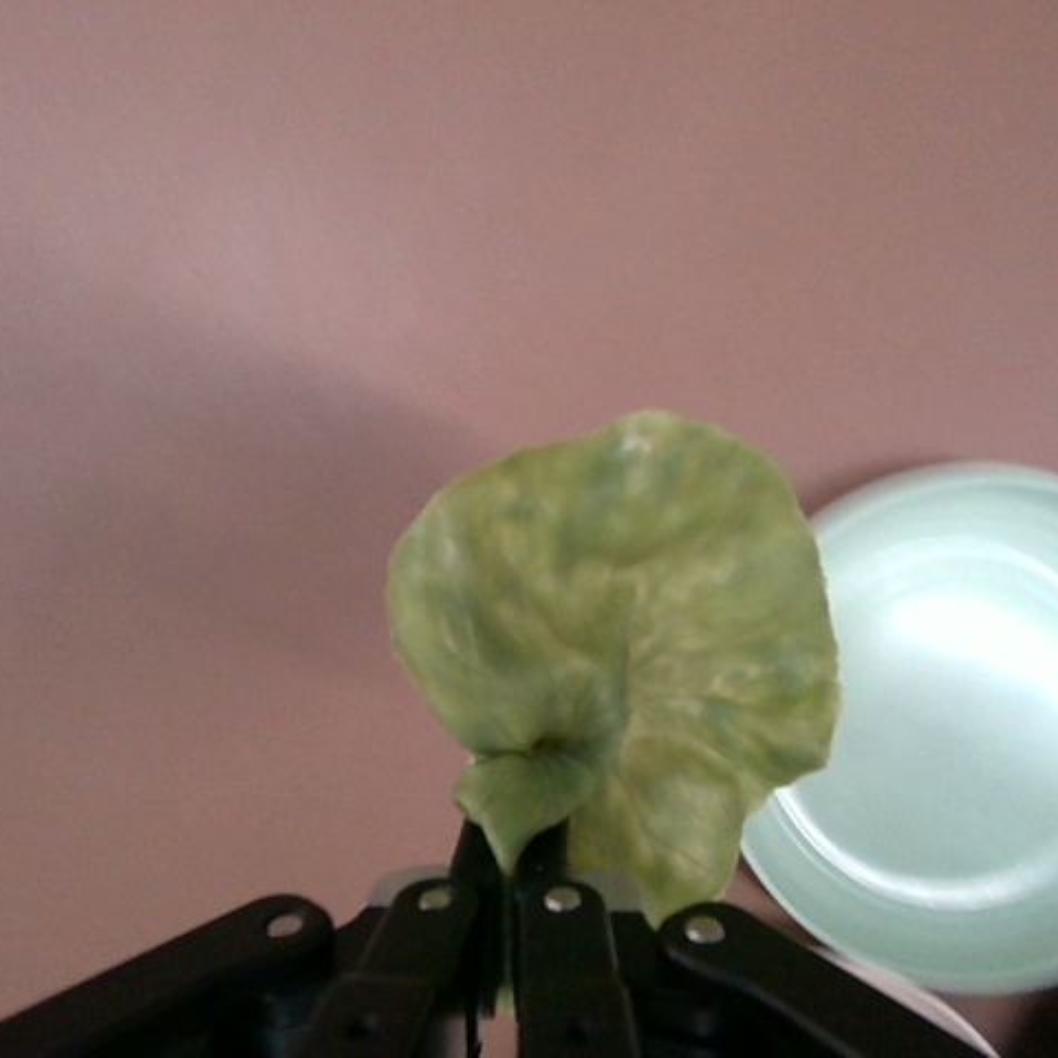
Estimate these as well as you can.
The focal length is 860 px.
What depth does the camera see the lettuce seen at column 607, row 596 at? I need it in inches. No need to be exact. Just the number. 6
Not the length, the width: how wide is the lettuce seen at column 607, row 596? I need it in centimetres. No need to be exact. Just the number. 7
